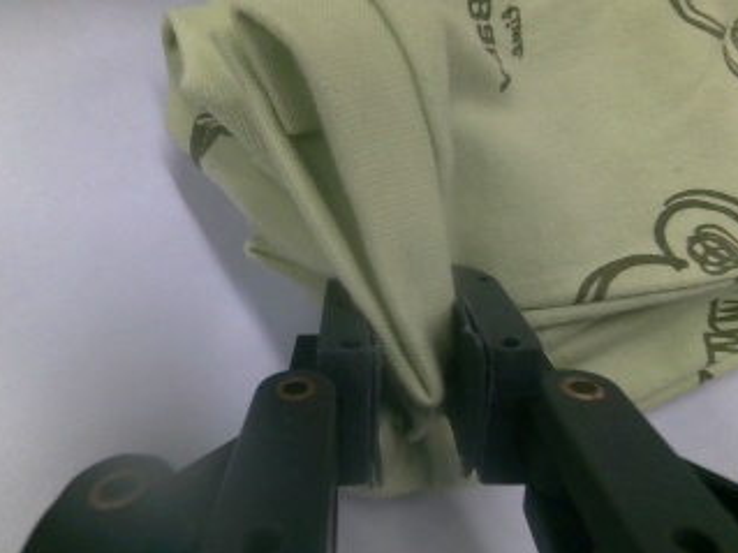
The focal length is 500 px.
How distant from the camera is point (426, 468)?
3.48 inches

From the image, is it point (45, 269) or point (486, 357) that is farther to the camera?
point (45, 269)

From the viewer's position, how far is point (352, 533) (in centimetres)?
8.9

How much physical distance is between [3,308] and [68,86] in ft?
0.208

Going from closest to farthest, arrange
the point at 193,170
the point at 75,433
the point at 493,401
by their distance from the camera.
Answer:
the point at 493,401
the point at 75,433
the point at 193,170

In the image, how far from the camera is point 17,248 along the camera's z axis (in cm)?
11.7

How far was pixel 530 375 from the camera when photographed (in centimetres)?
7.4

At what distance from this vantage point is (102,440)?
103 mm

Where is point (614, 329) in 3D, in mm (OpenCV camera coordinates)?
(52, 11, 107)

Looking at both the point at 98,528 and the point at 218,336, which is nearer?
the point at 98,528

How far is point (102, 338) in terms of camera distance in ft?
0.364

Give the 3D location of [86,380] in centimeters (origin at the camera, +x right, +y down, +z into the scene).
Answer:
(-6.1, 2.3, 10.7)

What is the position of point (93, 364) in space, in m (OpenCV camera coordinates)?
(-0.060, 0.019, 0.109)

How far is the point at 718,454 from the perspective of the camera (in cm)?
10.7

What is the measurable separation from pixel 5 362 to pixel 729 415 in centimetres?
16.1

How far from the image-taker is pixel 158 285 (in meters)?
0.117

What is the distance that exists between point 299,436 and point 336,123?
0.147ft

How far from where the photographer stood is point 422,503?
0.086 meters

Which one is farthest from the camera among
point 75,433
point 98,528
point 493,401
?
point 75,433

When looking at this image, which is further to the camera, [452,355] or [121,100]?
[121,100]

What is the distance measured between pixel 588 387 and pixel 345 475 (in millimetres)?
38

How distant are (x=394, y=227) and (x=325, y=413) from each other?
3.2 centimetres

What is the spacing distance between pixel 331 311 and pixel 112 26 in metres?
0.120
